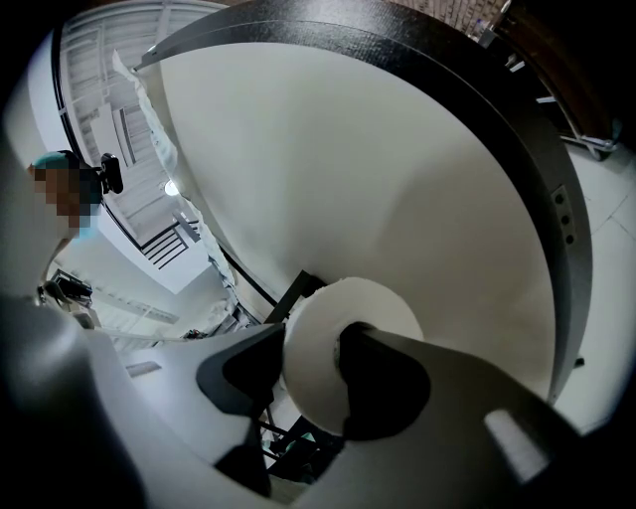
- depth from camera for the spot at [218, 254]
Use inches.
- Around 33.2 in
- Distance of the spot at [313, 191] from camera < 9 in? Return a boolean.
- True
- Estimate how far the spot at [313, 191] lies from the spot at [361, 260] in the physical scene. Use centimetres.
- Around 7.1 cm
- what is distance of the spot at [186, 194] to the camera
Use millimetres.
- Around 308 mm
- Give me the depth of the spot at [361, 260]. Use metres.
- Around 0.129 m
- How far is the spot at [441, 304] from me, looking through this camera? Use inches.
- Around 4.0 in
